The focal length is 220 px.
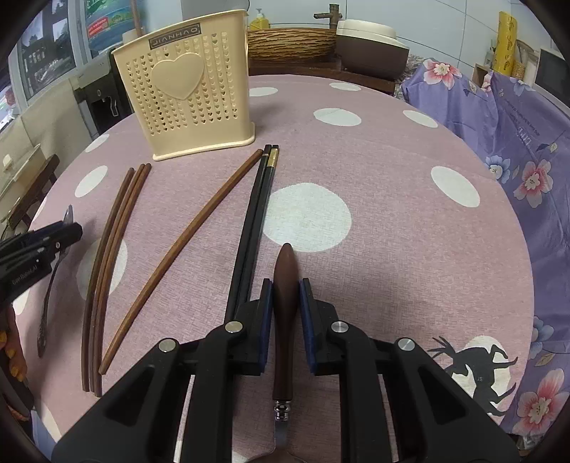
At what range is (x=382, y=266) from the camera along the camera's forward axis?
0.453 feet

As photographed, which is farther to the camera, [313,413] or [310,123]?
[310,123]

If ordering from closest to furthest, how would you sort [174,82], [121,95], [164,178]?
[174,82], [164,178], [121,95]

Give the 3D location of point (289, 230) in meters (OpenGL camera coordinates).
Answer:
(0.003, 0.000, -0.159)

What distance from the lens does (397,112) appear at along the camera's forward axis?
31.5cm

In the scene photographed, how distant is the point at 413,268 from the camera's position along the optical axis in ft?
0.445

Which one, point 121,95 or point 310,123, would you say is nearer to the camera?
point 310,123

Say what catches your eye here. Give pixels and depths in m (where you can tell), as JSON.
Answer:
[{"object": "purple flowered cloth", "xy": [516, 160]}, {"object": "wooden-handled spoon", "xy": [285, 303], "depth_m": 0.116}]

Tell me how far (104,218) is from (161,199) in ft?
0.253

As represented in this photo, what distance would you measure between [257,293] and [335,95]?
15.21 inches

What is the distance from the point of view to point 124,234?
0.160m

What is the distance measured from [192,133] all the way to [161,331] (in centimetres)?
20.2

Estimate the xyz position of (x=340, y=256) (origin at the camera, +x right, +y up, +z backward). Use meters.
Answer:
(0.037, -0.018, -0.144)

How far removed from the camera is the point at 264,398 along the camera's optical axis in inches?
3.56

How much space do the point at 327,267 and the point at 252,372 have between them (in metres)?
0.088

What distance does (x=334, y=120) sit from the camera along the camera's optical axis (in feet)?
0.905

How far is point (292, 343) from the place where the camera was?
0.108 m

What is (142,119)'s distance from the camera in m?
0.183
